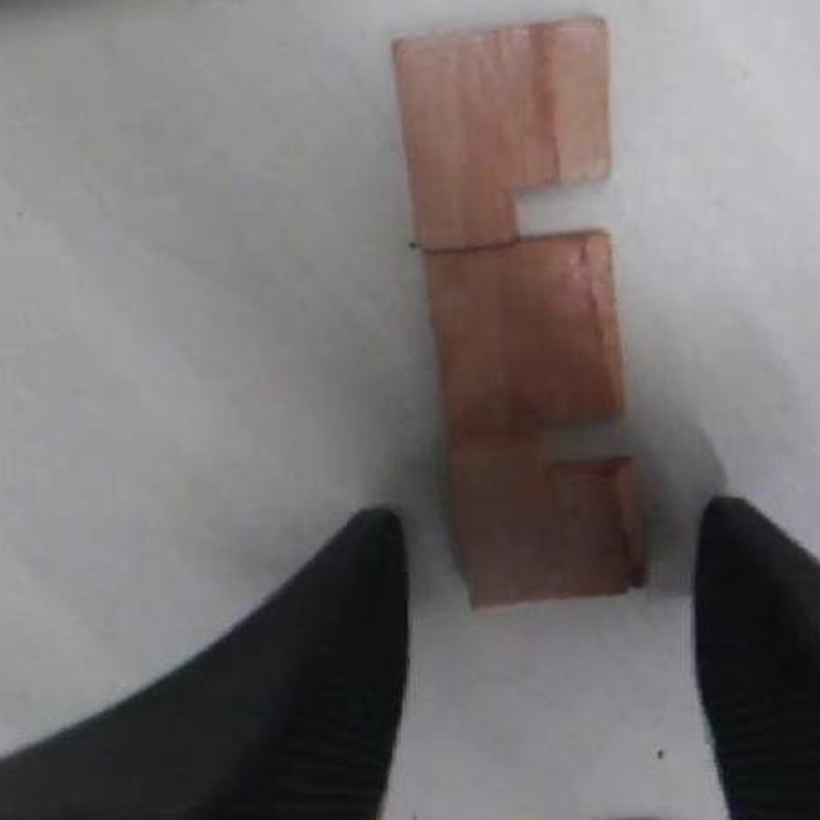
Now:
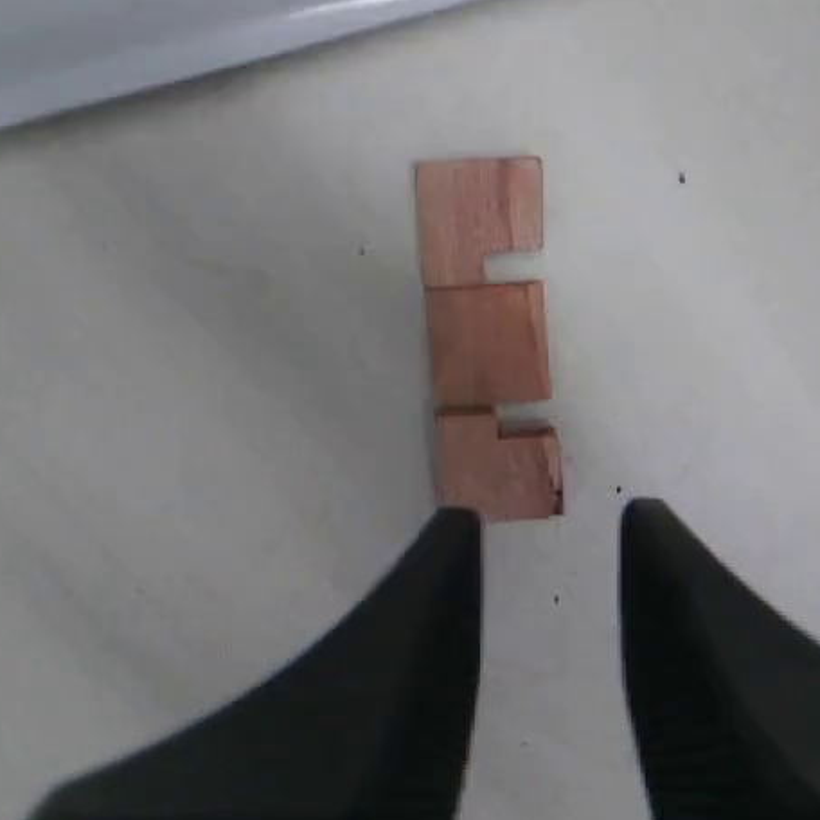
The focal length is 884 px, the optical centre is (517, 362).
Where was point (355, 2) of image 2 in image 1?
out of view
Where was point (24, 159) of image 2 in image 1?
out of view
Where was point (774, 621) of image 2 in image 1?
on the gripper
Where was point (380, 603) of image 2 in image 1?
on the gripper
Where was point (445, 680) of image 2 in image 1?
on the gripper
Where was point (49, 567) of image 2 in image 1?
out of view
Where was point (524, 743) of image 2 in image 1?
out of view
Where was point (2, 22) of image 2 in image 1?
out of view
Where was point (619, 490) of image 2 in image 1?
hidden
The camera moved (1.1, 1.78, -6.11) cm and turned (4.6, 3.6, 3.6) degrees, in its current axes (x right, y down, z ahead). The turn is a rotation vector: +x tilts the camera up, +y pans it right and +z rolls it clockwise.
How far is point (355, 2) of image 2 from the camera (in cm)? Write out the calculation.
Match in image 1: out of view, so can't triangulate
Estimated depth ≈ 17.0 cm
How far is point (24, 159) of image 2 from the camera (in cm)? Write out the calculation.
Match in image 1: out of view, so can't triangulate
Estimated depth ≈ 17.0 cm
